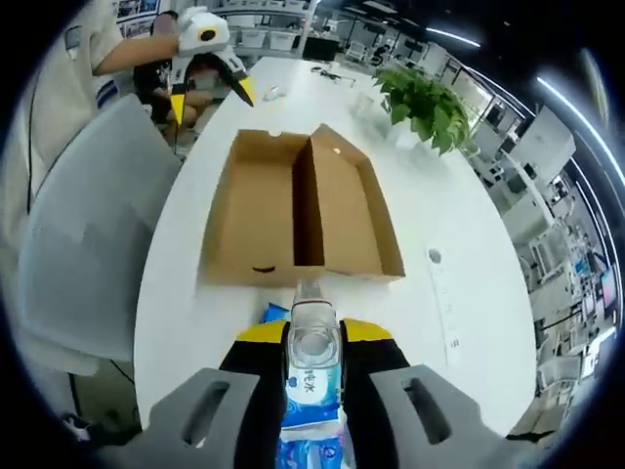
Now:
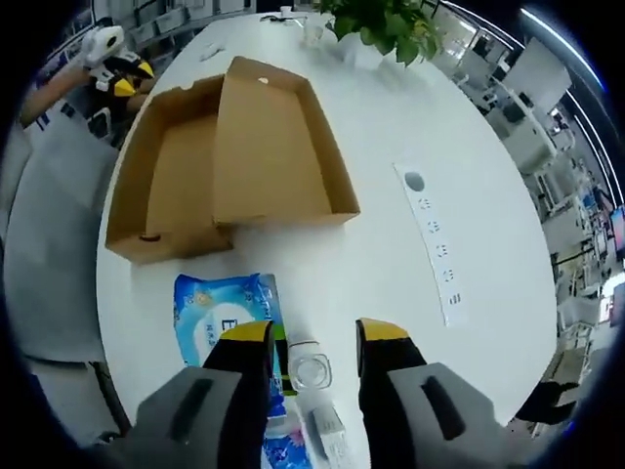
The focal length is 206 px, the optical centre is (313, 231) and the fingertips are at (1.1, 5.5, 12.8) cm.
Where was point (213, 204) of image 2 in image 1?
[324, 257]
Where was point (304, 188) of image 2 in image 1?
[367, 251]
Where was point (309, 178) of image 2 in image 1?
[368, 242]
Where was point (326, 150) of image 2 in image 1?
[382, 223]
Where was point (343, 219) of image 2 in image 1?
[391, 279]
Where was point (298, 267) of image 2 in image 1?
[351, 309]
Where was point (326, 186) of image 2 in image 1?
[379, 249]
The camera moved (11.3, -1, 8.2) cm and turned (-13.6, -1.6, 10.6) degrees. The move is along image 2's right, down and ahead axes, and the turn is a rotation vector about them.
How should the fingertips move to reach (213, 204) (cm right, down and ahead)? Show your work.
Match in image 1: (324, 257)
Lens distortion: too large to triangulate
Depth: about 17.8 cm
Right of the camera: about -9.5 cm
Down from the camera: about -2.5 cm
Offset = (right, down, depth) - fingertips = (-9.5, -2.5, 17.8) - (1.1, 5.5, 12.8) = (-10.6, -8.0, 5.0) cm
Between the fingers? no
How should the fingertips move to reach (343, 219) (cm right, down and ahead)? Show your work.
Match in image 1: (391, 279)
Lens distortion: too large to triangulate
Depth: about 24.9 cm
Right of the camera = (x - centre x) * depth / focal length = (343 - 313) * 24.9 / 206 = 3.6 cm
Down from the camera = (y - centre y) * depth / focal length = (219 - 231) * 24.9 / 206 = -1.5 cm
Offset = (right, down, depth) - fingertips = (3.6, -1.5, 24.9) - (1.1, 5.5, 12.8) = (2.5, -7.0, 12.1) cm
Between the fingers? no
